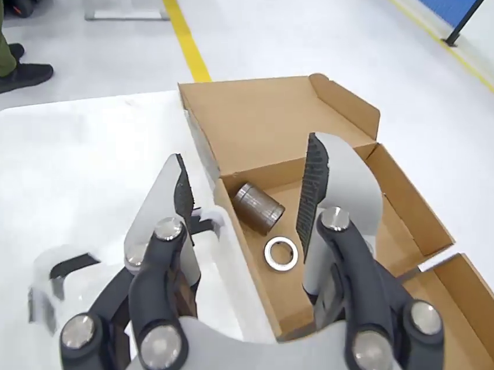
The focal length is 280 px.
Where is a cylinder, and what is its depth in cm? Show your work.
Pixel: (256, 208)
Edge pixels: (235, 193), (275, 223)
Span in pixels = sqrt((275 - 235)^2 + (223 - 193)^2) = 50 px
True span: about 7.1 cm
Depth = focal length * true span / span in pixels = 280 * 7.1 / 50 = 39.8 cm
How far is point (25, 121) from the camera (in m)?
0.459
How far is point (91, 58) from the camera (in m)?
1.486
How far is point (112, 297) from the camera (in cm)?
7.8
